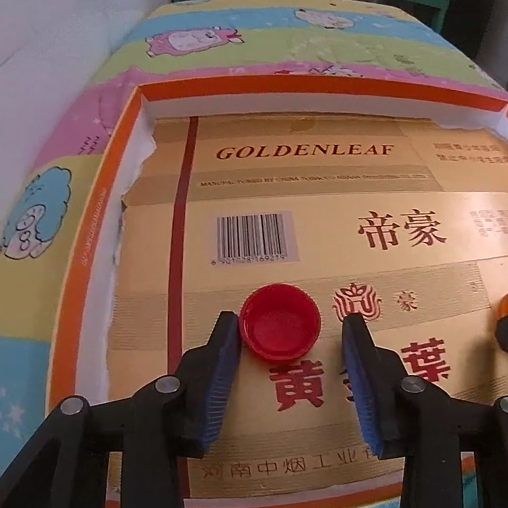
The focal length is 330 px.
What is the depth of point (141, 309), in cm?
12.8
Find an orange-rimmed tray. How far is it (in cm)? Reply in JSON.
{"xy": [85, 233], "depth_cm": 12.1}
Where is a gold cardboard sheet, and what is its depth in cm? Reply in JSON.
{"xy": [353, 211], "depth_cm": 17.0}
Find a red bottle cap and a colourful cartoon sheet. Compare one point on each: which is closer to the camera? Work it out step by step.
Red bottle cap: at (280, 323), depth ≈ 12.8 cm
Colourful cartoon sheet: at (273, 34), depth ≈ 35.1 cm
Comparison: 12.8 < 35.1
Closer to the camera: red bottle cap
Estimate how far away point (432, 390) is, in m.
0.073
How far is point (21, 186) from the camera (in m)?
0.179
